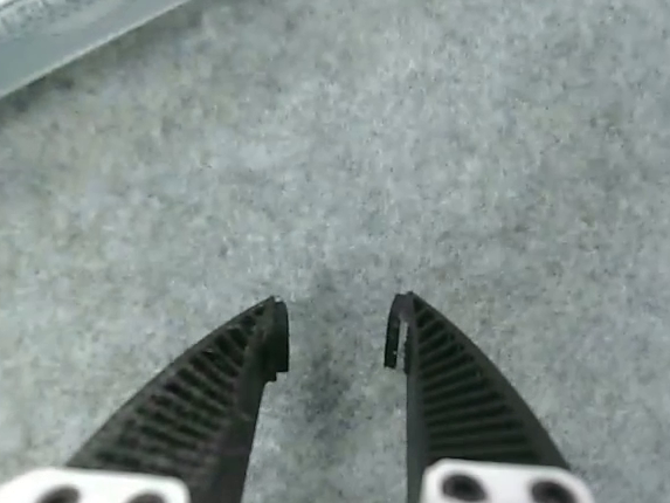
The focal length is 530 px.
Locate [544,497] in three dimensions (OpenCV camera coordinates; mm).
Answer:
(29, 34, 74)

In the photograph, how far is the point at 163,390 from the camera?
99 millimetres

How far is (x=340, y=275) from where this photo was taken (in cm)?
13.7

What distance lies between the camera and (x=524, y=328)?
14.2 cm

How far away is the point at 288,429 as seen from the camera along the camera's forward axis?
0.438 ft

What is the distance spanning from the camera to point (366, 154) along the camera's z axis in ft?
0.46

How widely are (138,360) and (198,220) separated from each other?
0.123ft

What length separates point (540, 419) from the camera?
0.14 m

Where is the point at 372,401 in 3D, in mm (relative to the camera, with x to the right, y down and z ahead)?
(10, 38, 136)

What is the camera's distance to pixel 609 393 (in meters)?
0.14

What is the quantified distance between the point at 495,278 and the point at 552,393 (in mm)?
34

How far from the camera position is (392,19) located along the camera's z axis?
14.2 centimetres

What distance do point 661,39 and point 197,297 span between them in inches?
5.79

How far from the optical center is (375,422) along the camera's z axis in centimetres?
13.6

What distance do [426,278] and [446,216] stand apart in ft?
0.06

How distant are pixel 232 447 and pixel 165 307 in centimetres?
4.8

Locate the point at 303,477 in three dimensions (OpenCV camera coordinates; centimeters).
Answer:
(-0.8, 5.6, 13.3)
